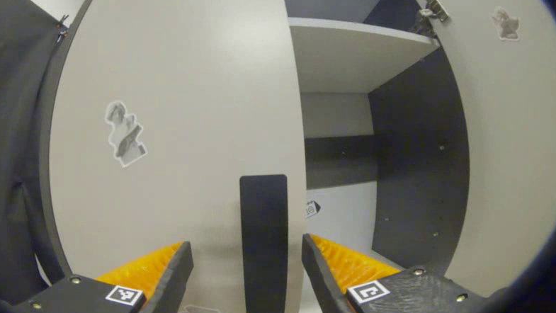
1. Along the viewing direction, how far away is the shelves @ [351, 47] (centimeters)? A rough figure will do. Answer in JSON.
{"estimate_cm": 27}
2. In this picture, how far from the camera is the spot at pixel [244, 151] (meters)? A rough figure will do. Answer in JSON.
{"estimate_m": 0.17}
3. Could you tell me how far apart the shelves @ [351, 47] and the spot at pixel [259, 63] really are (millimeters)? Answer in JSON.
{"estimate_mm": 168}
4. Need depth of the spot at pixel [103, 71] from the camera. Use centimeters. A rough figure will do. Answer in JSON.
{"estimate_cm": 16}
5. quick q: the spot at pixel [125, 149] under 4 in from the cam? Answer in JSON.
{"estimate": false}
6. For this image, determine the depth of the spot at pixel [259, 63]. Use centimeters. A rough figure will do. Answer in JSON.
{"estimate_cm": 18}
